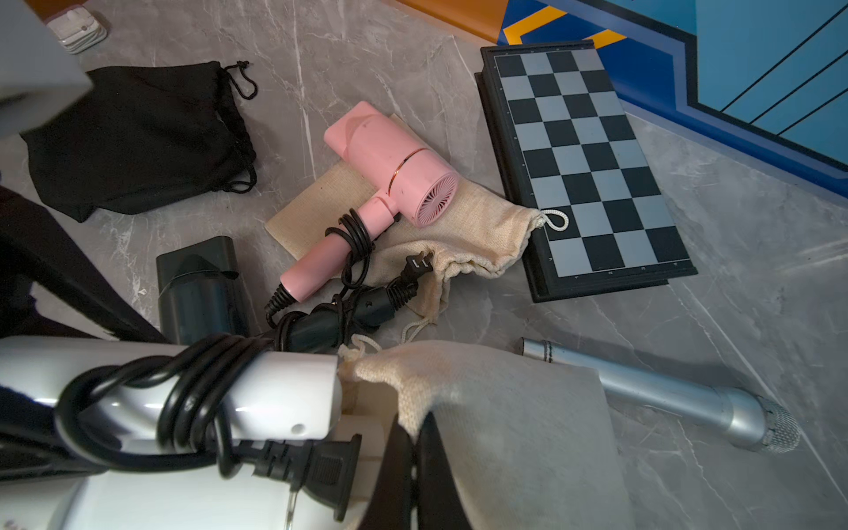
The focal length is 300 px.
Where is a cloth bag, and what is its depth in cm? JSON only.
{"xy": [148, 144], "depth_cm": 34.3}
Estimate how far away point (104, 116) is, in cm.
34.8
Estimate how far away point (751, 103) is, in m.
0.381
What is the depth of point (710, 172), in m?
0.389
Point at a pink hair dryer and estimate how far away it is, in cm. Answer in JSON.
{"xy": [413, 179], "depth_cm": 28.4}
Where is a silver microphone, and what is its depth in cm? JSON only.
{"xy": [758, 425], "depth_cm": 25.1}
